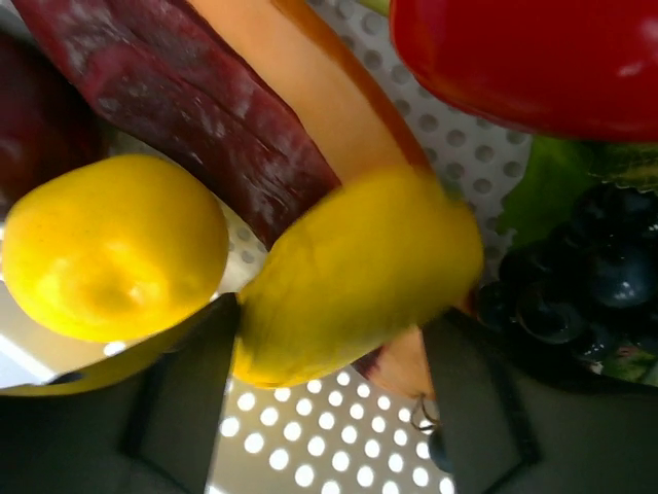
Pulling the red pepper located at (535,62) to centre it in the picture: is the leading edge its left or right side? left
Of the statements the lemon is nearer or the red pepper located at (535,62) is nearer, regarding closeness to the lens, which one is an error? the lemon is nearer
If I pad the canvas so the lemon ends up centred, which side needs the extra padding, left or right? left
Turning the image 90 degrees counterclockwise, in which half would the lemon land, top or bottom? bottom
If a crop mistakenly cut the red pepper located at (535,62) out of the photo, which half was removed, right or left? right
